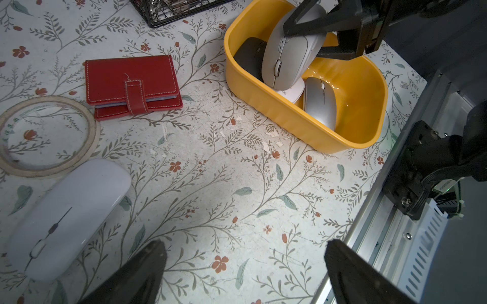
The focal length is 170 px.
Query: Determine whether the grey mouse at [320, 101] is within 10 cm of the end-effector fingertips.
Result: no
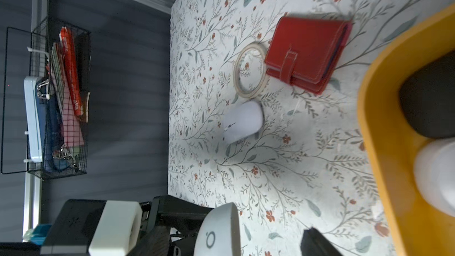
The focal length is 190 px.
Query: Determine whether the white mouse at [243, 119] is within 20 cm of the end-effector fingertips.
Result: no
